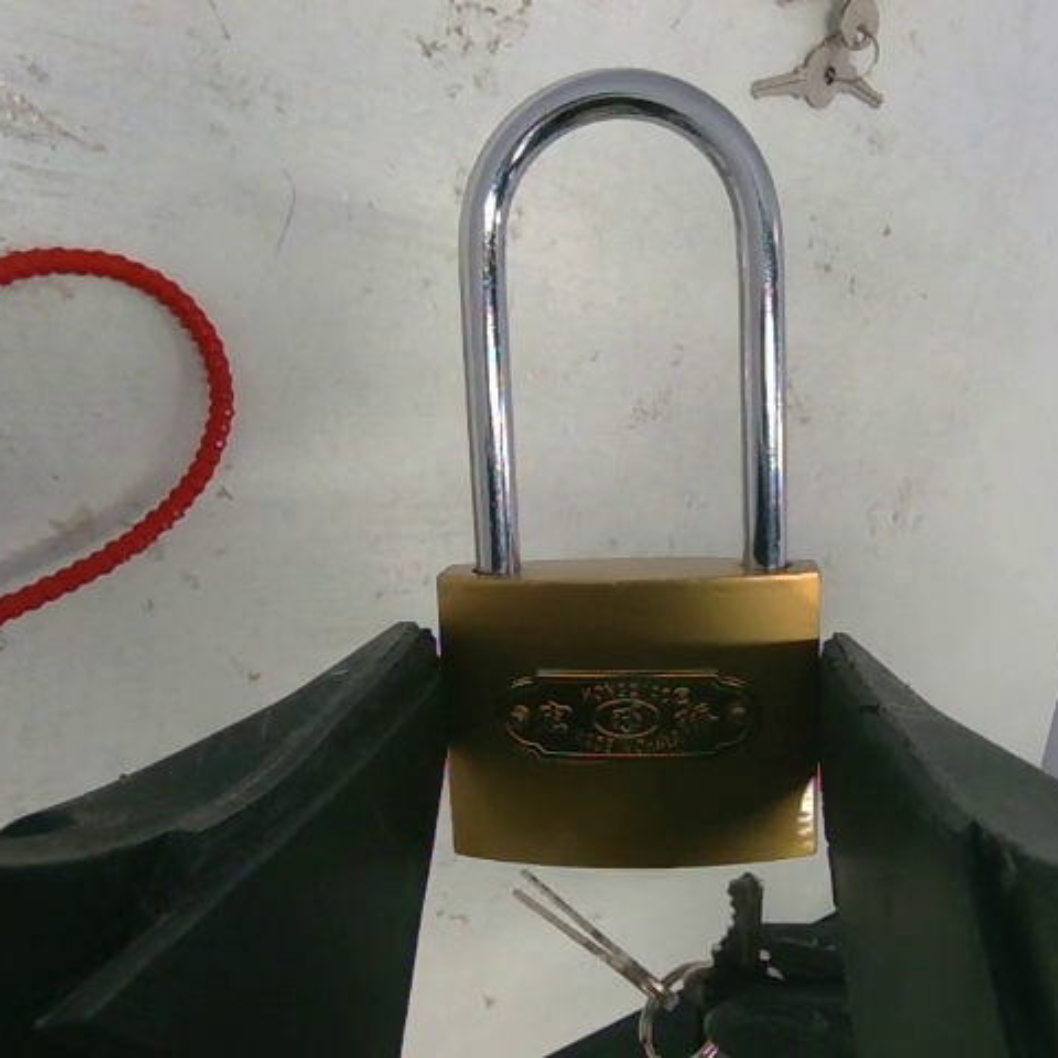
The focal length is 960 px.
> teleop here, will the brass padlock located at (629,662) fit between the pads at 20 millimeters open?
no
